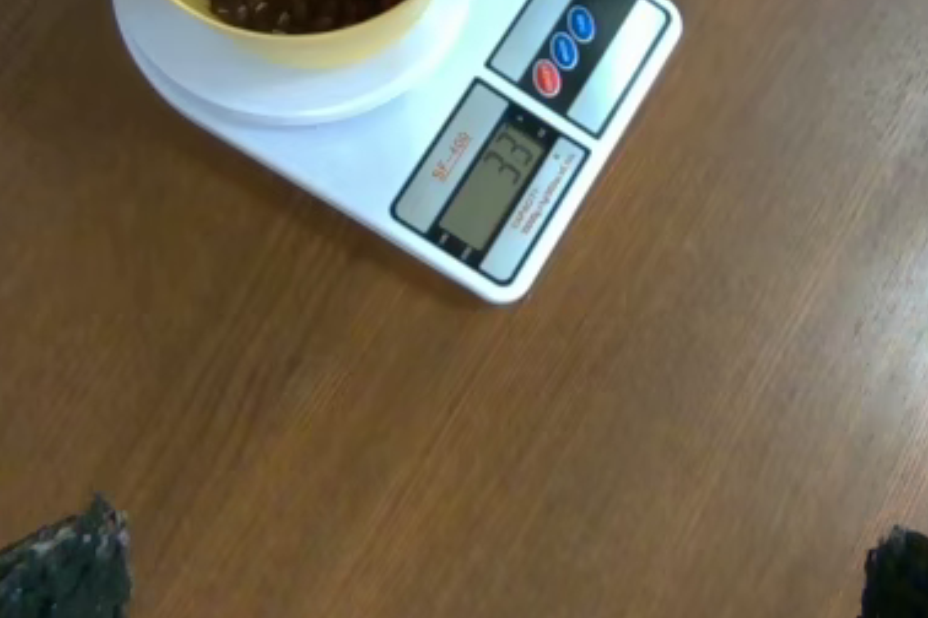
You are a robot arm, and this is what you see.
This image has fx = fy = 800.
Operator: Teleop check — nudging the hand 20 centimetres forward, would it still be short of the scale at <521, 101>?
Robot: yes
